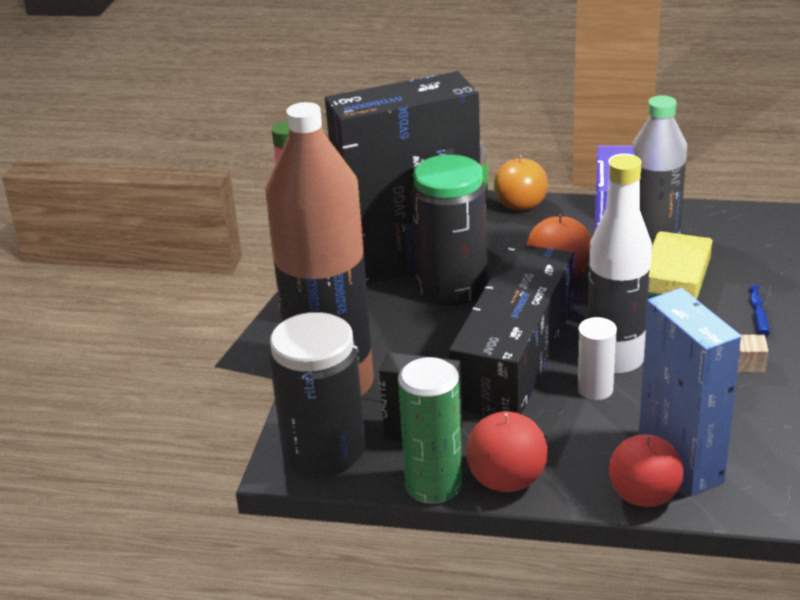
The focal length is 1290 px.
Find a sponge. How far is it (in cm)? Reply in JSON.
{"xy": [678, 264], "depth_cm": 144.9}
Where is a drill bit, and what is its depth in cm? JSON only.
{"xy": [759, 312], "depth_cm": 139.5}
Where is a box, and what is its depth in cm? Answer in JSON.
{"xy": [689, 385], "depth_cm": 113.0}
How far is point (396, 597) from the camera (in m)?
2.042
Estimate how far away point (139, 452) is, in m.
2.369
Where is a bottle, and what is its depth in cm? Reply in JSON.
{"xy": [661, 168], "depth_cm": 146.9}
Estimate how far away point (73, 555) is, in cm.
215.8
